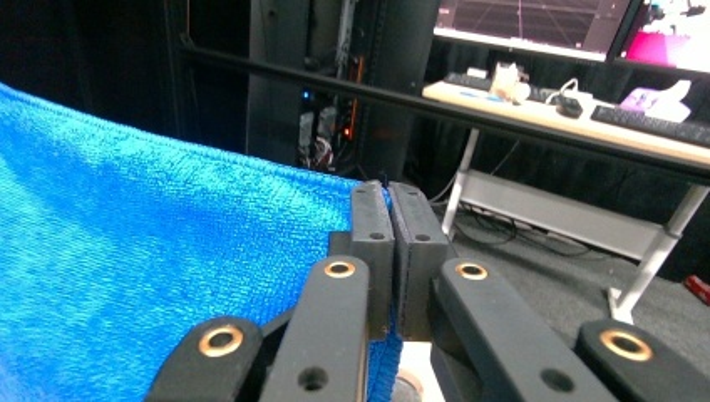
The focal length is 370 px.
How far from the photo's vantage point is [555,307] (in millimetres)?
1412

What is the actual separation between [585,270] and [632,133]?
0.926 meters

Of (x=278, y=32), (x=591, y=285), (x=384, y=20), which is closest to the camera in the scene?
(x=278, y=32)

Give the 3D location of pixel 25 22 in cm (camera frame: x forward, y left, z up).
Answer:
(96.7, 87.5, 47.5)

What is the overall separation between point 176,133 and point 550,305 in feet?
5.207

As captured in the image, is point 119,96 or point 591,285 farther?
point 591,285

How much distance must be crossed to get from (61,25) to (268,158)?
74.8cm

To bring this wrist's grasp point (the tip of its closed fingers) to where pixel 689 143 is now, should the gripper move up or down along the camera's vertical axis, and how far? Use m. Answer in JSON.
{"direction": "up", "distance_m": 0.149}

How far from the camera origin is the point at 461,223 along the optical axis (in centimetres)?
186.2

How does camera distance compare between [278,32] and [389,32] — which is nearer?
[278,32]

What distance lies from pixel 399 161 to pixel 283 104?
517 millimetres

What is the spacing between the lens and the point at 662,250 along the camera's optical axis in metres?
1.241

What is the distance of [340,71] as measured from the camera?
191.2cm

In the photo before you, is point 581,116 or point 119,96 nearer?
point 581,116

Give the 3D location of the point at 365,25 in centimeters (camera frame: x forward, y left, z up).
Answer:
(178.8, -5.7, 86.1)

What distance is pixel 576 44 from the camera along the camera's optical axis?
1.201 m

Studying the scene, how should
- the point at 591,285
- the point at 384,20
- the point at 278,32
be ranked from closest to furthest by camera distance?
the point at 278,32
the point at 591,285
the point at 384,20

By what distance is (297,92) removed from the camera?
1.448 m

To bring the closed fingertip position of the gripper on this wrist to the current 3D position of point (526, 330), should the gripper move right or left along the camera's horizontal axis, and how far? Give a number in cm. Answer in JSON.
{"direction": "right", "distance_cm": 1.8}

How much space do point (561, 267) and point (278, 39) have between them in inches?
60.66

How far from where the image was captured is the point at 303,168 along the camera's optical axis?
1.739m

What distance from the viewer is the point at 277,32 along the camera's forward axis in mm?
1317

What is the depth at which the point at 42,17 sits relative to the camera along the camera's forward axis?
99.3 cm

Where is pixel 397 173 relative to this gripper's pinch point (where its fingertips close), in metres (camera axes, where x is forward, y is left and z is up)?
(1.400, -0.171, 0.120)

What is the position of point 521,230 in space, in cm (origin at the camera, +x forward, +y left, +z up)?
(187.3, -86.3, -15.3)

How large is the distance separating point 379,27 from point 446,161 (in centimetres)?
74.1

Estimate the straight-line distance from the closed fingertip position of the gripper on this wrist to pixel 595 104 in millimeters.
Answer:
1250
